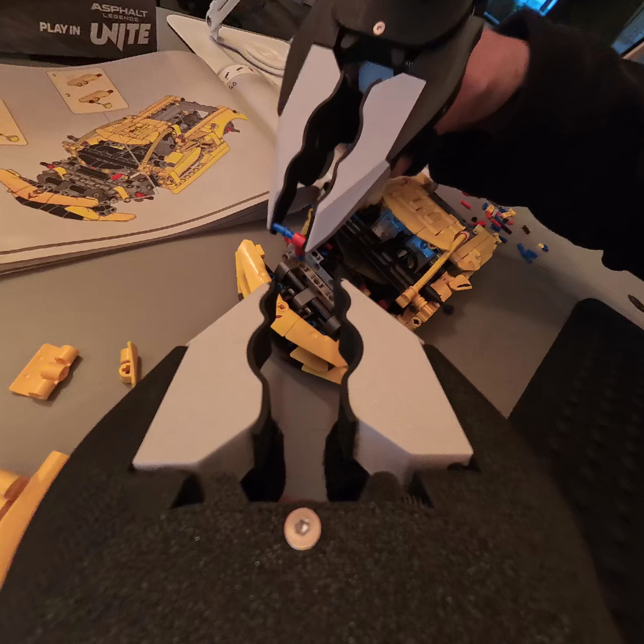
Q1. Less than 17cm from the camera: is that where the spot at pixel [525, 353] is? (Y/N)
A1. N

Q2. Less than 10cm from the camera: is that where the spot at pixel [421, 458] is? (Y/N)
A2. Y

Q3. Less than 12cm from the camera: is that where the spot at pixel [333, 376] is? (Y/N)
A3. N

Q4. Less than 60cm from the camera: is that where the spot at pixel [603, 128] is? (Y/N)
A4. Y

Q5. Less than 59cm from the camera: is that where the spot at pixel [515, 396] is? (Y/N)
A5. Y

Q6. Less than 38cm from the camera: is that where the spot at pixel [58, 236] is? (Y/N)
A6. Y

